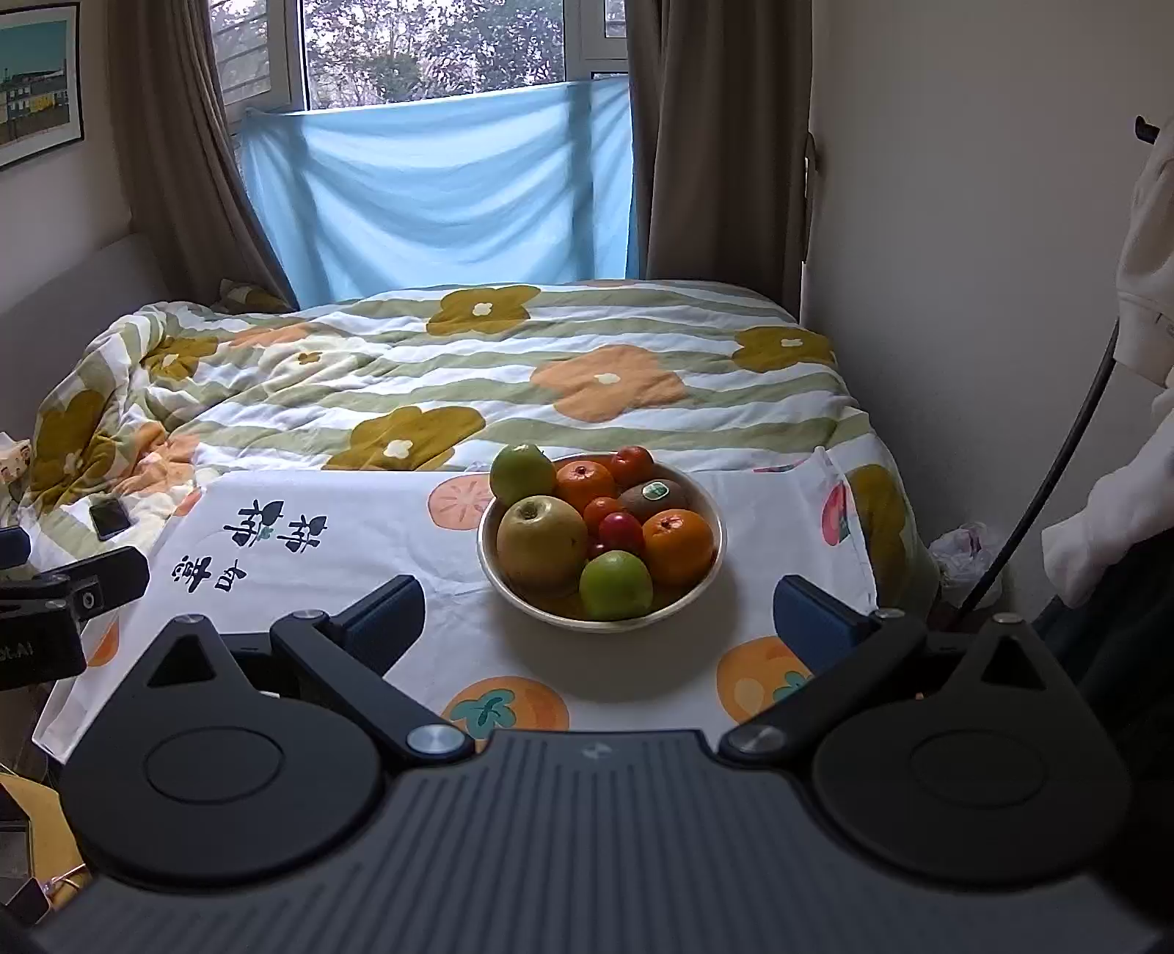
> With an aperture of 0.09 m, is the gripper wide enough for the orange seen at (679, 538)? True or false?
true
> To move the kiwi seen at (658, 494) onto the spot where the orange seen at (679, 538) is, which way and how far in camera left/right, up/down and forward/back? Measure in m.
right 0.01 m, down 0.03 m and back 0.05 m
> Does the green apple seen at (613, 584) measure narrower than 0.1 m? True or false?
true
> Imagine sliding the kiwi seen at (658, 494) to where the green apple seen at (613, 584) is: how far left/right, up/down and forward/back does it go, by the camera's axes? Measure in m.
left 0.04 m, down 0.06 m and back 0.08 m
